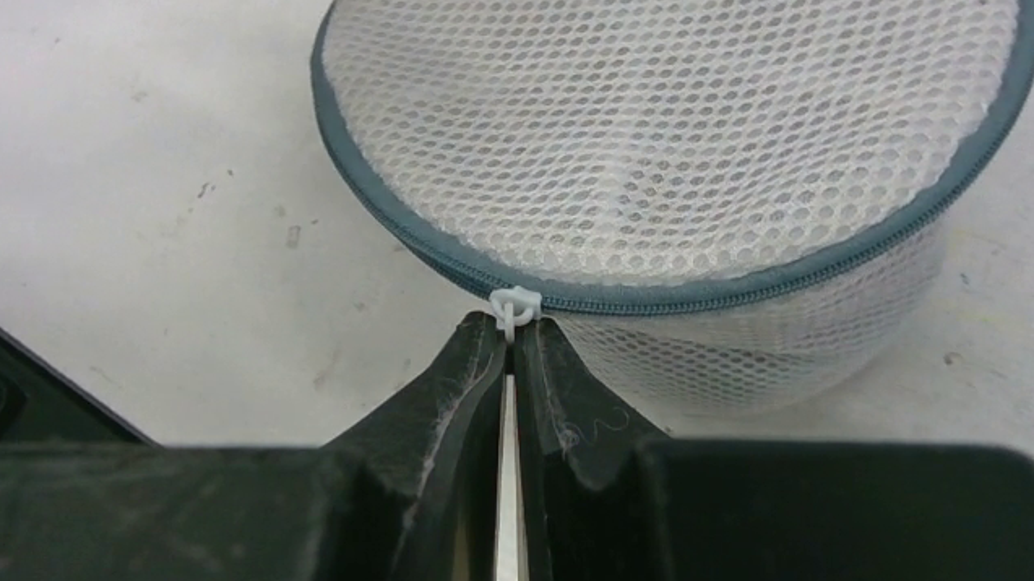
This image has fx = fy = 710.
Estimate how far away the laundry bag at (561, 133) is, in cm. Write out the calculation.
Physical size ≈ 14.2 cm
Edge pixels: (322, 133), (1005, 133)
Size in the image = 1005 − 322 = 683 px
Distance from the camera = focal length × physical size / size in the image = 710 × 14.2 / 683 = 14.8 cm
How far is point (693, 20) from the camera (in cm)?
16.0
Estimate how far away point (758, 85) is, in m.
0.150
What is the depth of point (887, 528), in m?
0.031
